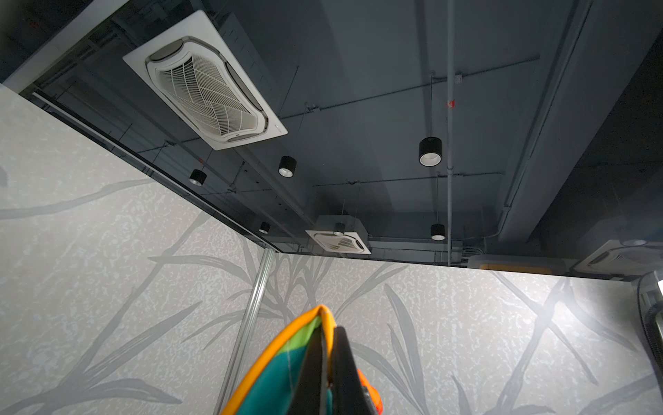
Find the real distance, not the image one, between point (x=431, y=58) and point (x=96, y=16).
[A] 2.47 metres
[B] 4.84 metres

[A] 2.47 metres

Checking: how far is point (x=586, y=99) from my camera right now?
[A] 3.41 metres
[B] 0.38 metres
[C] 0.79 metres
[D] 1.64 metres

[D] 1.64 metres

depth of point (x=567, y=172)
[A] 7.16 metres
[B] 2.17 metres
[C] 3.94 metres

[B] 2.17 metres

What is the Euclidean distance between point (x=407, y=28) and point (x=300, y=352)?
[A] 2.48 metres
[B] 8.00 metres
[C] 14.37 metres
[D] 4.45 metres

[A] 2.48 metres

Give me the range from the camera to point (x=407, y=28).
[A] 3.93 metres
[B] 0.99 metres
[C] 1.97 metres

[C] 1.97 metres

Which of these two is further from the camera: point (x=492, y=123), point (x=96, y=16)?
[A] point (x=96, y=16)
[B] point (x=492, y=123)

[B] point (x=492, y=123)

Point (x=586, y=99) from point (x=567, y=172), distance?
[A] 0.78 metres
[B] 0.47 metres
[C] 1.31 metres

[A] 0.78 metres

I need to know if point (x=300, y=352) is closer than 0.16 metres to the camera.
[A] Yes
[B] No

[A] Yes

